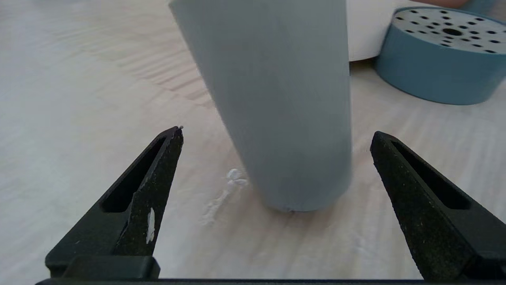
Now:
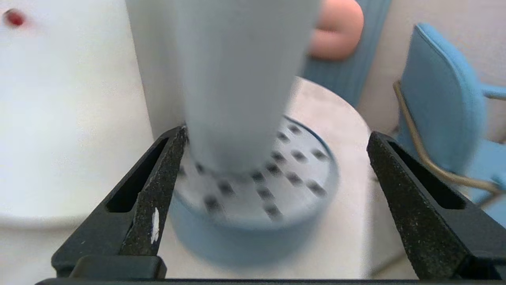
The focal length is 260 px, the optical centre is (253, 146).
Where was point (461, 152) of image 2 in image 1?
out of view
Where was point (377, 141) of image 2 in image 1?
on the gripper
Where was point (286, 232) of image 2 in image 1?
[486, 70]
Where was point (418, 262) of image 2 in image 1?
on the gripper
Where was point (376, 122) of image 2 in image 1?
hidden
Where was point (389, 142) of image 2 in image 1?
on the gripper
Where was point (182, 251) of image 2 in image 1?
[383, 95]
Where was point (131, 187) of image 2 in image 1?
on the gripper
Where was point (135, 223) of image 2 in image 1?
on the gripper
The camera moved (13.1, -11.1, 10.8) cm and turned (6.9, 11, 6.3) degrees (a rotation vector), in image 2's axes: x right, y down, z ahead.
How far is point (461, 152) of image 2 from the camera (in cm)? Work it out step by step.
Match in image 1: out of view, so can't triangulate
Estimated depth ≈ 51.7 cm
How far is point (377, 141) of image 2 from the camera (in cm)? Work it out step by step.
Match in image 1: it moves with the camera, so can't triangulate
Estimated depth ≈ 12.3 cm
